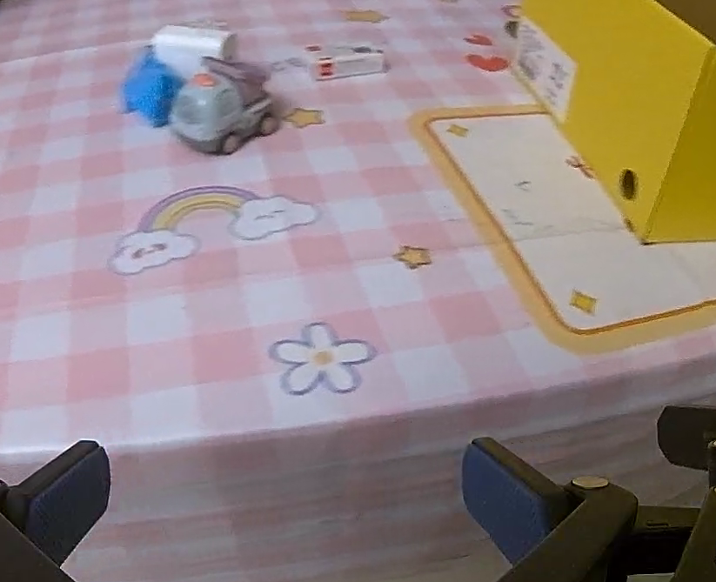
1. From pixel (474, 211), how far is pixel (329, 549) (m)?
0.184 m
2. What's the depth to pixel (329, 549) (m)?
0.276 m
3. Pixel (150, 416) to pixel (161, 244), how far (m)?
0.100 m
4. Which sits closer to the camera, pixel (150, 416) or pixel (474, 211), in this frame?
pixel (150, 416)
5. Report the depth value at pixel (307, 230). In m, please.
0.318 m
